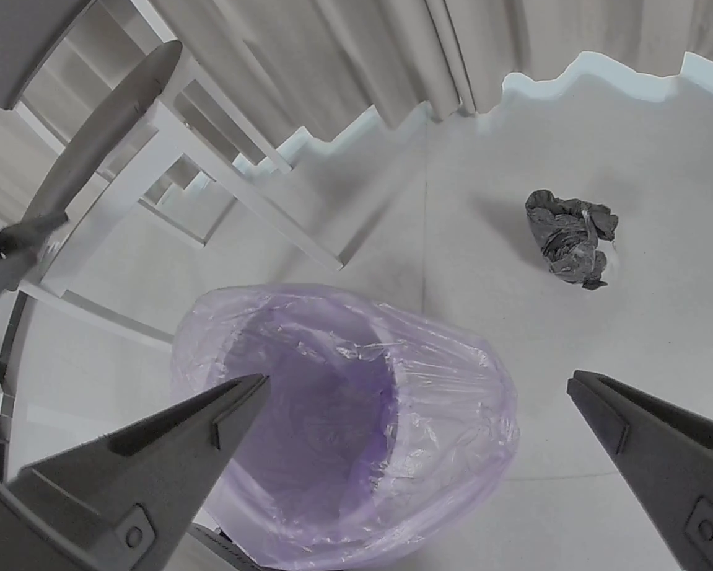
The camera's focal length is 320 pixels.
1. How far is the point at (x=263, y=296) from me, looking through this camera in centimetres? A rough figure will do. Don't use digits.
thirty-two centimetres
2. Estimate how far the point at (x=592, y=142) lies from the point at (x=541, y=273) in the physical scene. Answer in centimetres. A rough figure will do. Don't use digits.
twenty-eight centimetres
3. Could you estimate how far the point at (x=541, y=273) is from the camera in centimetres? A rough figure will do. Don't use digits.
forty-three centimetres
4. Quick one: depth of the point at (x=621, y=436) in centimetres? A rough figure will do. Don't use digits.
six centimetres
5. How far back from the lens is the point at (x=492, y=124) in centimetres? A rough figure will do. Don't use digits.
fifty-seven centimetres
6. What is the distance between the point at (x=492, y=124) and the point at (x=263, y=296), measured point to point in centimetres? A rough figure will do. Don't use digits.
fifty-six centimetres
